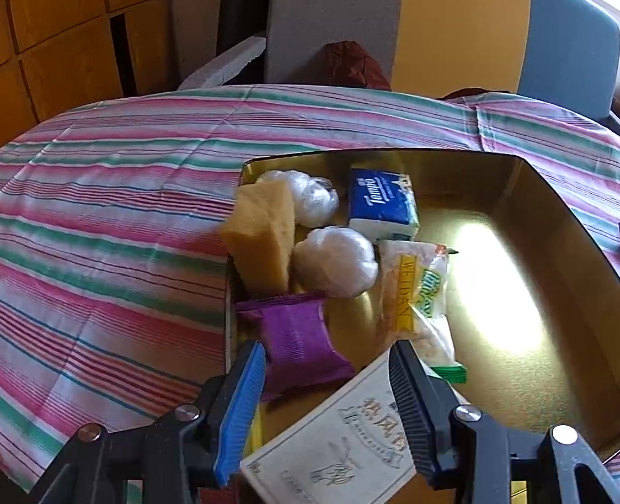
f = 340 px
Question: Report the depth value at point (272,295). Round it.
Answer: 21 cm

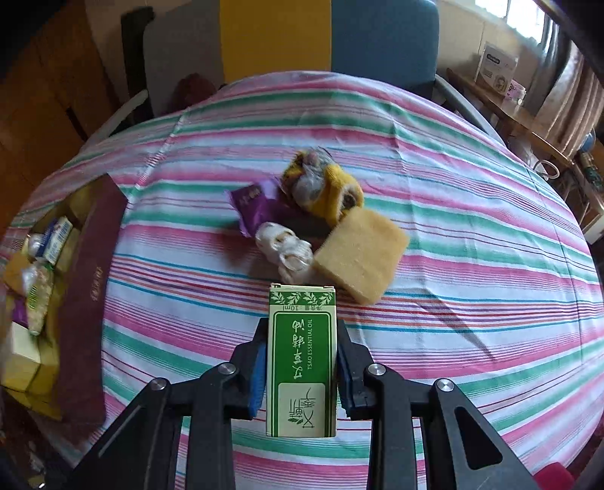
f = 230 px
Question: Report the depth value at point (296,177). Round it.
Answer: 18 cm

